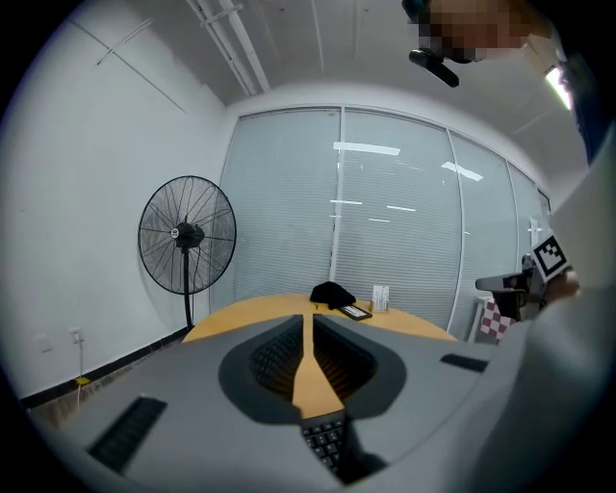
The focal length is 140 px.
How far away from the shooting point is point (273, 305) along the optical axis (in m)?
0.679

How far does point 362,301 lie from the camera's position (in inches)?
33.21

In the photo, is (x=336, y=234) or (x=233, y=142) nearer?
(x=336, y=234)

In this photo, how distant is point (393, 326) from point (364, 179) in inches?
38.63

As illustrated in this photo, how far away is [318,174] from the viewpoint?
1.047m

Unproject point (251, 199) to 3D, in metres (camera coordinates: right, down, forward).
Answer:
(-0.469, -0.389, 1.108)

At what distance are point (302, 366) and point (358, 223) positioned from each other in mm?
916

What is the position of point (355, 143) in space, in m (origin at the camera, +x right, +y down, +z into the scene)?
(0.381, -0.848, 1.011)

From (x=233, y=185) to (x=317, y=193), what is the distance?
0.743 m

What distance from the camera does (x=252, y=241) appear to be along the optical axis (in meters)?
1.098

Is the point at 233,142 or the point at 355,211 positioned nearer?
the point at 355,211

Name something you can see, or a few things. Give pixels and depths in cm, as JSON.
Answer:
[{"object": "standing fan", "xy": [187, 234], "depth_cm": 76.3}, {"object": "small card stand", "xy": [380, 298], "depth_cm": 70.8}]

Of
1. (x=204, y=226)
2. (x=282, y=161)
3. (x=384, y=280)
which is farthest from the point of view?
(x=282, y=161)

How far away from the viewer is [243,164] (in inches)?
44.42

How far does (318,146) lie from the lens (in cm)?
105.2

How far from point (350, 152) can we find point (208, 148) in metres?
1.300

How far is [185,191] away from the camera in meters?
0.728

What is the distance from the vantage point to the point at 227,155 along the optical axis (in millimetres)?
1151
